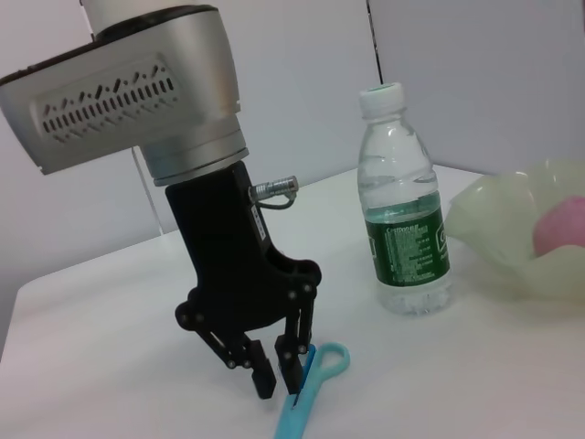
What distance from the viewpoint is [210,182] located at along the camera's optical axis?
295 millimetres

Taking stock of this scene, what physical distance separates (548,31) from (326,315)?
0.36m

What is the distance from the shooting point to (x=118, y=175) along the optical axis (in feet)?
2.60

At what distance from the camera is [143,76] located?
0.855 ft

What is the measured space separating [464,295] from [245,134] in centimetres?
48.7

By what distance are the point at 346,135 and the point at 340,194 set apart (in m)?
0.14

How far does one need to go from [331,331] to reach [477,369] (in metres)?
0.12

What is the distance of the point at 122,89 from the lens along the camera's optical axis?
26.2cm

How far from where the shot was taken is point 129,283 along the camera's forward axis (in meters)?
0.66

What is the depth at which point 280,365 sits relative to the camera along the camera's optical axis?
34.3cm

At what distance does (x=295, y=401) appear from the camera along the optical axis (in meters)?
0.37

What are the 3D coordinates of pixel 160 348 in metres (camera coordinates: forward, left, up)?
(0.492, 0.122, -0.113)

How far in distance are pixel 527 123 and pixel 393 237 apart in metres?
0.31

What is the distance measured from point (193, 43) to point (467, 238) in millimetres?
271

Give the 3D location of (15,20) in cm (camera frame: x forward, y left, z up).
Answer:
(70.1, 35.7, 25.1)

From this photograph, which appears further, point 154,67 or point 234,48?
point 234,48

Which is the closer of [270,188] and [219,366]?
[270,188]

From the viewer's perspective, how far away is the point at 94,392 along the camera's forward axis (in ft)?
1.47

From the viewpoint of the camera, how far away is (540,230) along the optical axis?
0.45 meters

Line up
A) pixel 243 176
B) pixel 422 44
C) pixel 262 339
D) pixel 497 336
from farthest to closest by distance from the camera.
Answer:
pixel 422 44 → pixel 262 339 → pixel 497 336 → pixel 243 176

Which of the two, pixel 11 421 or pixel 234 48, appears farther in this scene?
pixel 234 48

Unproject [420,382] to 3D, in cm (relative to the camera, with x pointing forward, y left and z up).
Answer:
(36.6, -8.0, -10.7)

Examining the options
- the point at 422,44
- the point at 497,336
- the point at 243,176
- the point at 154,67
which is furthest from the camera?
the point at 422,44
